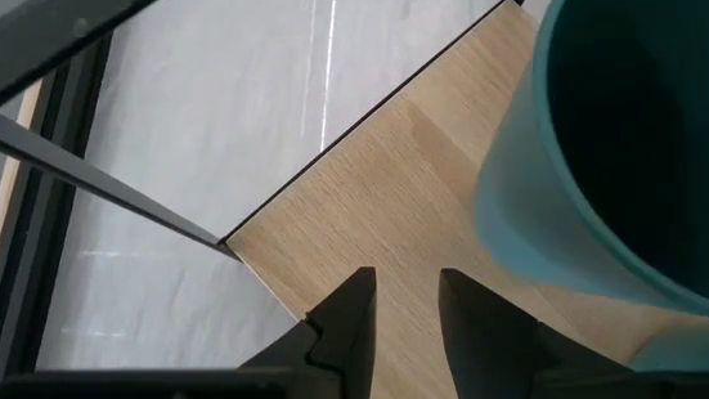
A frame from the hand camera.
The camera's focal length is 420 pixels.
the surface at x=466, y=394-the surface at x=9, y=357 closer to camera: The surface at x=466, y=394.
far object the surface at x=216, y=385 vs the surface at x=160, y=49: The surface at x=160, y=49.
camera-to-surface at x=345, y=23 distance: 26 cm.
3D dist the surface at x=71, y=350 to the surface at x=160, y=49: 18 cm.
